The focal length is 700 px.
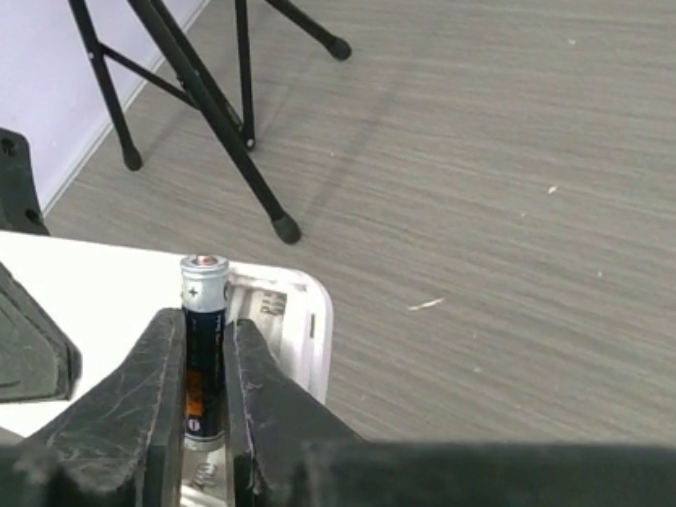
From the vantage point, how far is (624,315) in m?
0.47

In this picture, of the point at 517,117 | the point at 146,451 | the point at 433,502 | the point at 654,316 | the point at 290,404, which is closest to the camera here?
the point at 433,502

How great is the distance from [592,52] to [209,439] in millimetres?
546

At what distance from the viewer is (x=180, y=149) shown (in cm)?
69.7

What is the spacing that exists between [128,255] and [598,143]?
0.46m

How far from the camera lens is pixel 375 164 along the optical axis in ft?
1.98

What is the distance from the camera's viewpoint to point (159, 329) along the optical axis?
5.11 inches

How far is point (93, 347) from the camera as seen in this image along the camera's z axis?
163 millimetres

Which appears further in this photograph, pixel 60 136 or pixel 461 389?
pixel 60 136

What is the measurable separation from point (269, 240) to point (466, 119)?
188 mm

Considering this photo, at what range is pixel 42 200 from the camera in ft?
2.42

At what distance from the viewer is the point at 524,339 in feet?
1.58

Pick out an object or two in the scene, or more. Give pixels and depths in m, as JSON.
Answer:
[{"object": "dark battery", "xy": [205, 289], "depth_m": 0.135}]

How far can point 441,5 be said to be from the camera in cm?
68.2

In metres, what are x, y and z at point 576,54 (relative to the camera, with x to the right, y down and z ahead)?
(0.186, -0.159, 0.597)

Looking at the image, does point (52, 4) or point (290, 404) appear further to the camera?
point (52, 4)

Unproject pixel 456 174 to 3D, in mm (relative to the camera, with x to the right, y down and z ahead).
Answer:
(89, -62, 570)

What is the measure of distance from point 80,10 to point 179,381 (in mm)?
507
